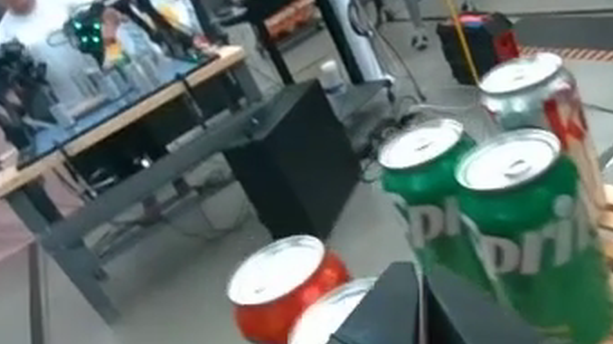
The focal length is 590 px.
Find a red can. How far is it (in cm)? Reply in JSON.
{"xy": [290, 274], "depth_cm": 29.5}
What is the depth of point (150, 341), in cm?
254.9
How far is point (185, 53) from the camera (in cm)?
304.4
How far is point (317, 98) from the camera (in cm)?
278.9
